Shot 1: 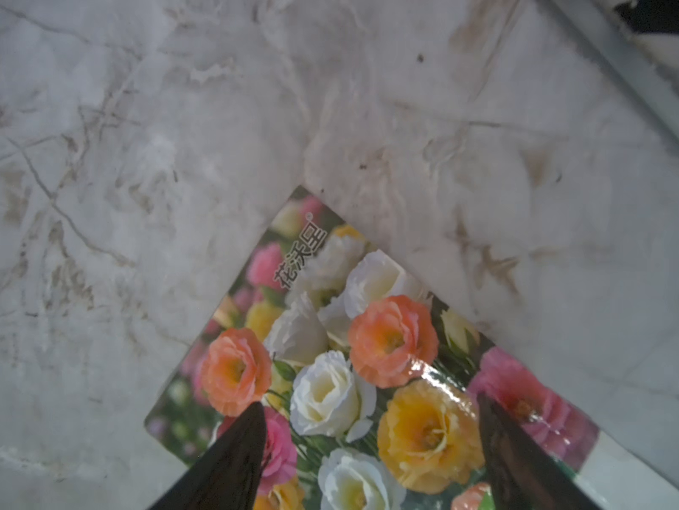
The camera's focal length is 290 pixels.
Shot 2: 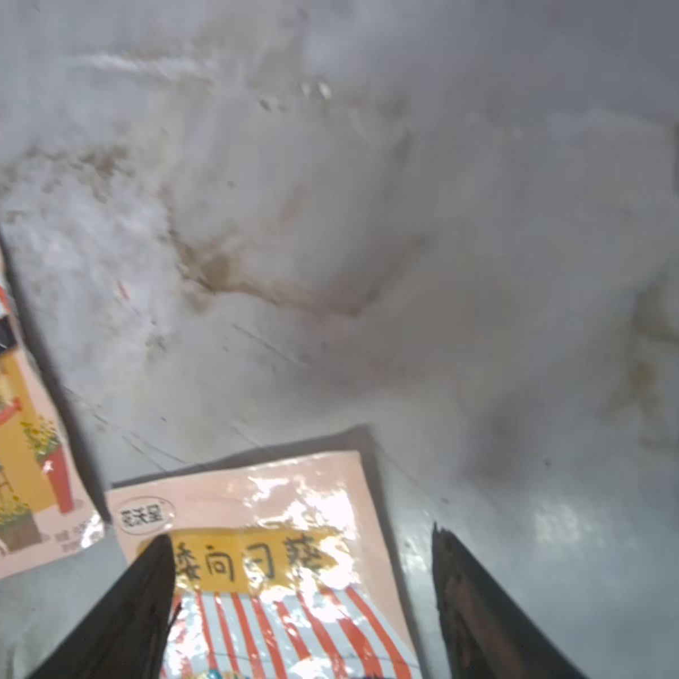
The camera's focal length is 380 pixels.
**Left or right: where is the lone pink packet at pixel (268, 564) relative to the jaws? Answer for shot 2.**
left

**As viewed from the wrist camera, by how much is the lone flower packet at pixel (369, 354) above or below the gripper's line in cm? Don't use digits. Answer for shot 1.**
up: one centimetre

